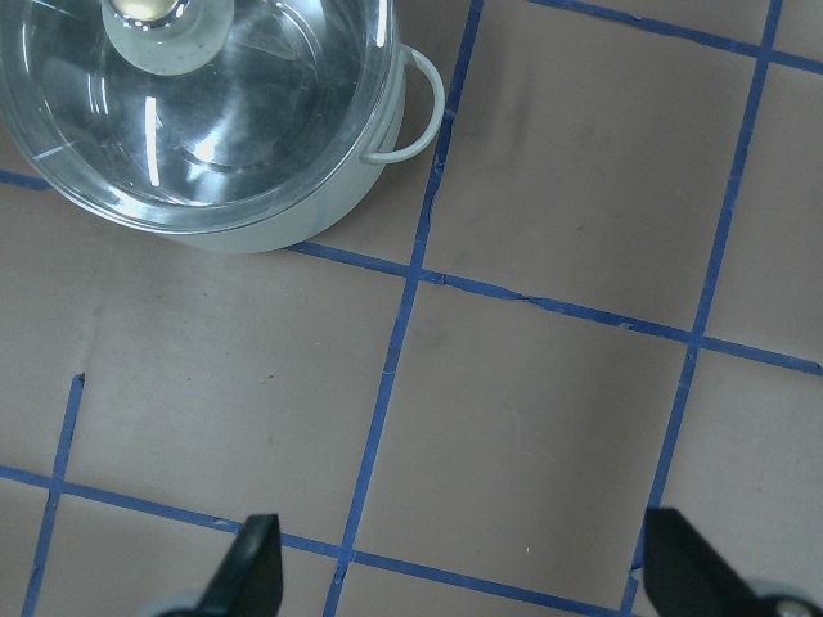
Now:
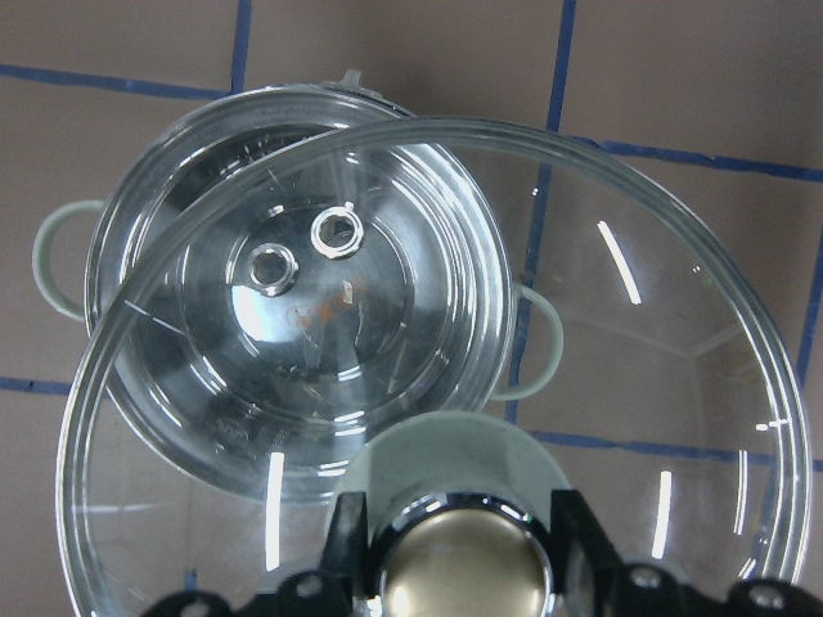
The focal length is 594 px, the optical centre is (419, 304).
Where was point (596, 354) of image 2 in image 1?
[509, 201]
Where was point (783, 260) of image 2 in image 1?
[706, 127]
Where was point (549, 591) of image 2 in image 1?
moved
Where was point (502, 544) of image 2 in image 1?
out of view
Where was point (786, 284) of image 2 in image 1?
[707, 152]
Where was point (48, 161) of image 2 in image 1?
out of view
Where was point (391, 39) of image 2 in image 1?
out of view
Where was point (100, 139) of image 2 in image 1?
out of view
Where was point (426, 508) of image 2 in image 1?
out of view
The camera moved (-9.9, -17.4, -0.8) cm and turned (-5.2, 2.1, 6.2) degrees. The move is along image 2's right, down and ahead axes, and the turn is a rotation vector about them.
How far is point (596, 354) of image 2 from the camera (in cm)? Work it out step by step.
Match in image 1: (509, 201)
Lens distortion: small
Corrected for the turn = (509, 201) rotated by (5.2, -2.1, -6.2) degrees = (474, 137)
Disparity in y = 137 - 354 = -217 px
Pixels from centre = 137 - 304 = -167 px
Depth = (focal length · move down - pixels from centre · move ahead) / disparity = (594 · (-17.4) - (-167) · (-0.8)) / (-217) = (-10335.6 - 133.6) / (-217) = -10469.2 / (-217) = 48.2 cm
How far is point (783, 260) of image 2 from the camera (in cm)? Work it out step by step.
Match in image 1: (706, 127)
Lens distortion: small
Corrected for the turn = (706, 127) rotated by (5.2, -2.1, -6.2) degrees = (665, 40)
Disparity in y = 40 - 260 = -220 px
Pixels from centre = 40 - 304 = -264 px
Depth = (focal length · move down - pixels from centre · move ahead) / disparity = (594 · (-17.4) - (-264) · (-0.8)) / (-220) = (-10335.6 - 211.2) / (-220) = -10546.8 / (-220) = 47.9 cm
